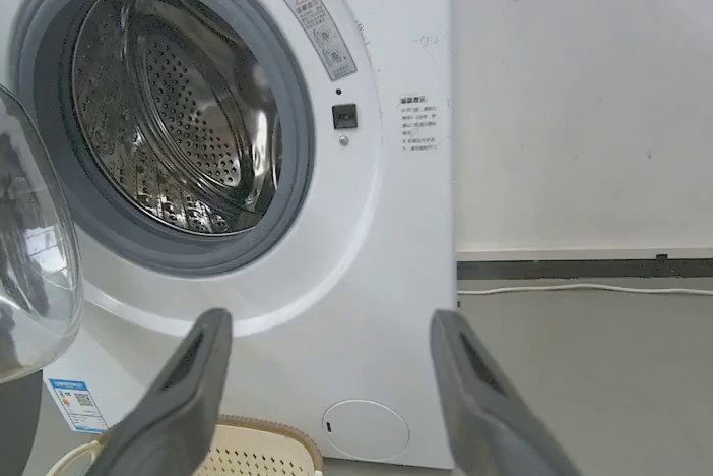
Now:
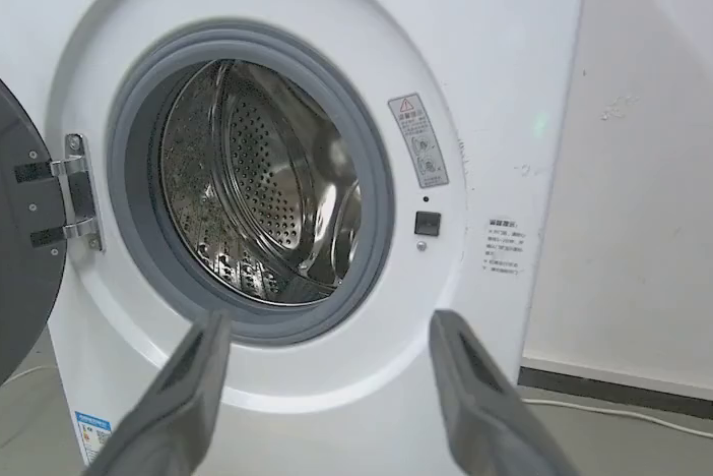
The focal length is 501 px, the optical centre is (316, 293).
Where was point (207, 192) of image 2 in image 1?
[137, 142]
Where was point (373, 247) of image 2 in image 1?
[298, 151]
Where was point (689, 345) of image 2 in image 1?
[626, 211]
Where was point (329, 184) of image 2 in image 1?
[258, 112]
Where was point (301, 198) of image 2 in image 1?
[233, 134]
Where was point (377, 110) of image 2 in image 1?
[274, 8]
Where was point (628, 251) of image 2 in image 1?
[557, 130]
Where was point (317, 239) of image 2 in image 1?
[258, 173]
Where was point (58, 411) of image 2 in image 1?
[37, 389]
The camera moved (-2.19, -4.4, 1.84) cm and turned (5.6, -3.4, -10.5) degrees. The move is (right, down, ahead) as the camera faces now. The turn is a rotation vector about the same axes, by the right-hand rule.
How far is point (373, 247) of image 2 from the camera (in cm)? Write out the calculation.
Same point in image 1: (298, 151)
Lens distortion: small
Without the rotation = (298, 151) rotated by (-5.6, 3.4, 10.5) degrees = (349, 204)
Disparity in y = 204 - 247 = -43 px
Pixels from centre = 204 - 293 = -89 px
Depth = (focal length * move down - pixels from centre * move ahead) / disparity = (501 * (-4.4) - (-89) * 1.84) / (-43) = (-2204.4 - (-163.76)) / (-43) = -2040.64 / (-43) = 47.5 cm
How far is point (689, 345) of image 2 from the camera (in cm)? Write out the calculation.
Same point in image 1: (626, 211)
Lens distortion: too large to triangulate
Depth ≈ 88.5 cm
